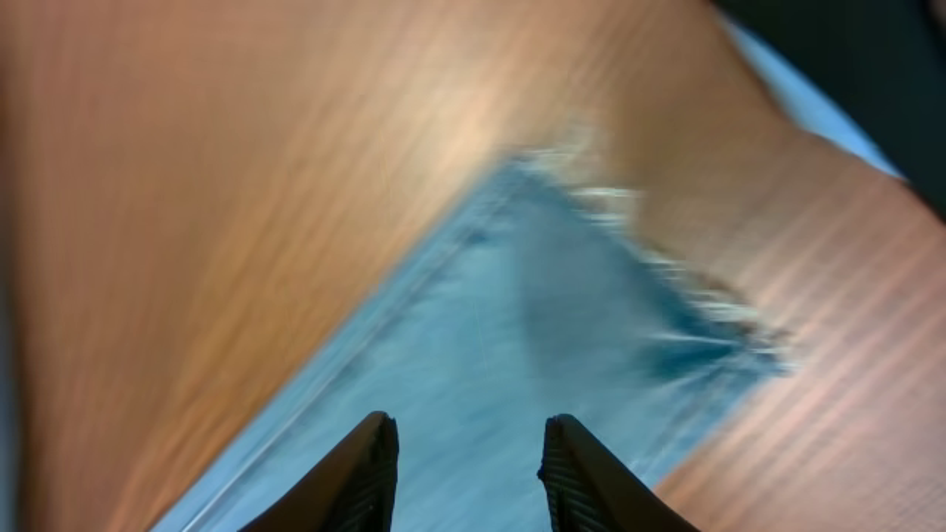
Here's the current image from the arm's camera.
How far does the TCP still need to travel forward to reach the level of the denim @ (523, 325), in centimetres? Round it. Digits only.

9

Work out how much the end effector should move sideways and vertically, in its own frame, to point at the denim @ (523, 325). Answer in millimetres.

21 right and 30 down

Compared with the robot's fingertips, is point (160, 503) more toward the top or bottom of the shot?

bottom

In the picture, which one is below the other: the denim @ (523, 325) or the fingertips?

the fingertips

